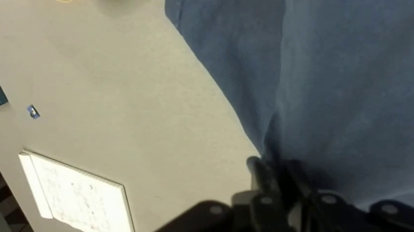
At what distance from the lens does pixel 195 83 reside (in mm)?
336

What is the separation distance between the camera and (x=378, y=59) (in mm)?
157

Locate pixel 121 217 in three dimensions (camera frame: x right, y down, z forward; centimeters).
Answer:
(-12.4, 14.8, 51.4)

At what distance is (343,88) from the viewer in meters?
0.158

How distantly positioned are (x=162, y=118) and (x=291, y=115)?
0.764 feet

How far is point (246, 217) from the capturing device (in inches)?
4.86

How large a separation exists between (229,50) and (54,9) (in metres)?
0.223

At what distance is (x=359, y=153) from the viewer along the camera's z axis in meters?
0.161

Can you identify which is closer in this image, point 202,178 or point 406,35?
point 406,35

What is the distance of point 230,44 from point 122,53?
14.4 centimetres

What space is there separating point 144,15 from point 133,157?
7.12 inches

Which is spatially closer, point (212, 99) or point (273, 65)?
point (273, 65)

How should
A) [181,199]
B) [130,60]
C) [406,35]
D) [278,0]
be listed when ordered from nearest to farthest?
[406,35], [278,0], [130,60], [181,199]

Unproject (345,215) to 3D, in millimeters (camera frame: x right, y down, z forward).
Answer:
(44, 32, 115)

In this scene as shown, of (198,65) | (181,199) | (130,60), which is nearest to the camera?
(198,65)

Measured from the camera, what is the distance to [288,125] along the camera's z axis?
16.3cm

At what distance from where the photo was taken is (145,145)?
416 mm

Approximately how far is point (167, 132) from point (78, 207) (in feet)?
0.904

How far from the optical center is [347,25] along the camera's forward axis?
0.155 meters

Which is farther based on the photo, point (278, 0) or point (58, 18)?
point (58, 18)

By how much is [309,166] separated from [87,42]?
0.299 metres

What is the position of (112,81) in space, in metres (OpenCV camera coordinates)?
(-0.102, -0.037, 0.393)

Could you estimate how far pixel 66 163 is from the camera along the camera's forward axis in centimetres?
52.6
